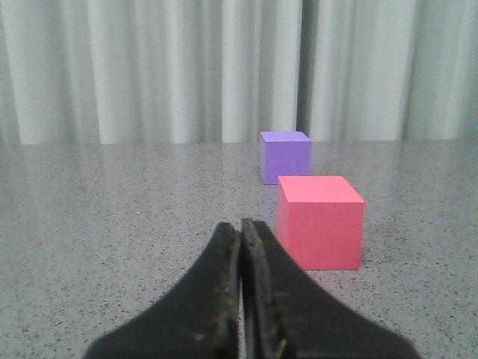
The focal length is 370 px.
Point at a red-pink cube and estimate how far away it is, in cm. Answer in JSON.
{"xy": [321, 209], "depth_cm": 28.7}
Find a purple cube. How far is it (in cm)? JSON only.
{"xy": [284, 149], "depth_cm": 48.0}
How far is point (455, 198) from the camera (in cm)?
44.8
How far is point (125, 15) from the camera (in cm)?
65.9
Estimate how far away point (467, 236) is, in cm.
35.8
